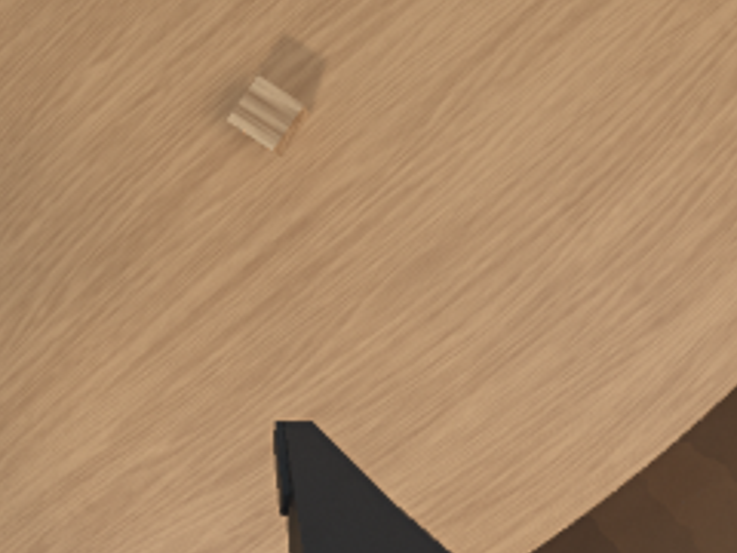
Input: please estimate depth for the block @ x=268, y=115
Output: About 35.5 cm
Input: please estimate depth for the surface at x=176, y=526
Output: About 41.0 cm
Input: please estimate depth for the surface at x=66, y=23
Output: About 38.5 cm
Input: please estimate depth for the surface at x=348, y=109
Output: About 38.7 cm
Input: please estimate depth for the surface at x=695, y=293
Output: About 39.2 cm
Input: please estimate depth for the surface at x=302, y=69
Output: About 38.6 cm
